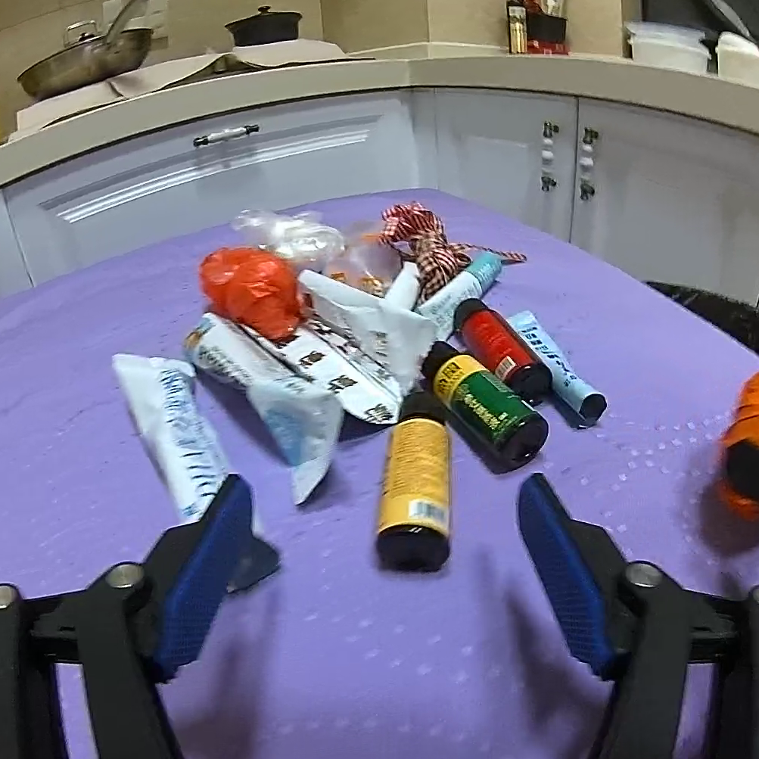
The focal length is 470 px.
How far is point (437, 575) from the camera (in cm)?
13.8
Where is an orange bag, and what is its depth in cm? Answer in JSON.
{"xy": [248, 287], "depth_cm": 24.0}
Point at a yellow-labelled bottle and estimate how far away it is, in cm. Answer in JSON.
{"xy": [412, 519], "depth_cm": 13.2}
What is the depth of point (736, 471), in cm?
11.5
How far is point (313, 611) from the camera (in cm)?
13.0
